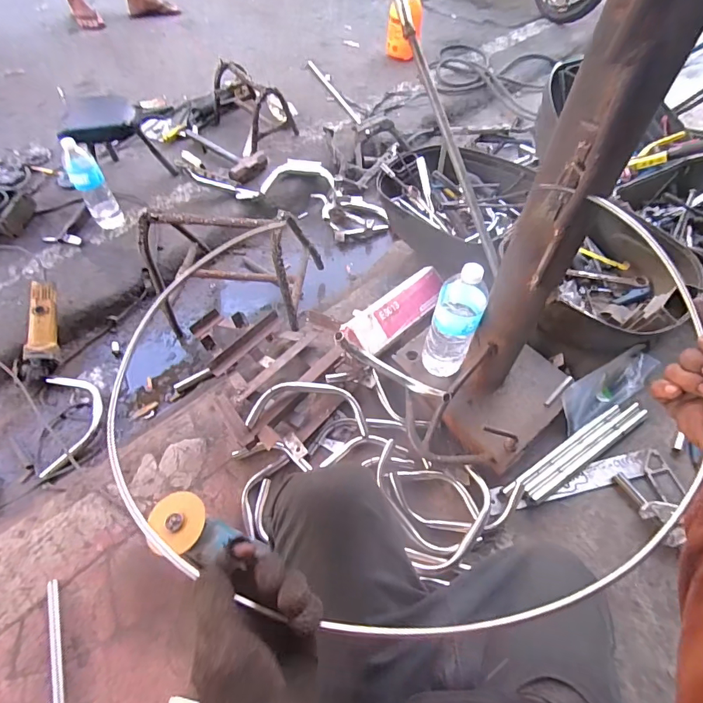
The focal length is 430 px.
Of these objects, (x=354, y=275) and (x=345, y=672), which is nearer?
(x=345, y=672)

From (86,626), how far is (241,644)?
0.575m

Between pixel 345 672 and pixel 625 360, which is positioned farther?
pixel 625 360

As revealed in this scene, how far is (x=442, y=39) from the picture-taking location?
6.558ft

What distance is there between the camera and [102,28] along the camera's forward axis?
79.39 inches

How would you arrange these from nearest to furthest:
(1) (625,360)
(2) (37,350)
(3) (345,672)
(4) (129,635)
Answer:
(3) (345,672), (4) (129,635), (1) (625,360), (2) (37,350)

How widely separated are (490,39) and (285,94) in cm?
102.7

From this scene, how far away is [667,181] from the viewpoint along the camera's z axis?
114.0 cm

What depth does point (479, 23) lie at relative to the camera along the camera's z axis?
212.5 cm

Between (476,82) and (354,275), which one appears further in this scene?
(476,82)

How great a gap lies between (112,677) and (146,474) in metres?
0.303

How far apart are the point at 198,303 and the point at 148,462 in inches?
21.92

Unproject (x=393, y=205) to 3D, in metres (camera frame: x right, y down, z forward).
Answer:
(0.106, -0.366, 1.092)

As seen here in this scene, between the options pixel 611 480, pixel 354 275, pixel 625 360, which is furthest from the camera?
pixel 354 275

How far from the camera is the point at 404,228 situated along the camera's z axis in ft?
3.610

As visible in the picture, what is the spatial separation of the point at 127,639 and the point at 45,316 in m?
0.791

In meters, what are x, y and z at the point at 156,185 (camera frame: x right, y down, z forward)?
(-0.640, -0.544, 1.429)

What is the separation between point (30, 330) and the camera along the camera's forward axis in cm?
106.3

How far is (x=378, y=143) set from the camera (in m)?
1.557

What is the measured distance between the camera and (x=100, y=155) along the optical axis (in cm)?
145.3

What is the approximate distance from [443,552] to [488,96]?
5.920ft

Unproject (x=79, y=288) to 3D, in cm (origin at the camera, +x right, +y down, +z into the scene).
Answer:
(-75.4, -17.4, 120.4)

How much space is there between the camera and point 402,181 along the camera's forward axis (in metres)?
1.141
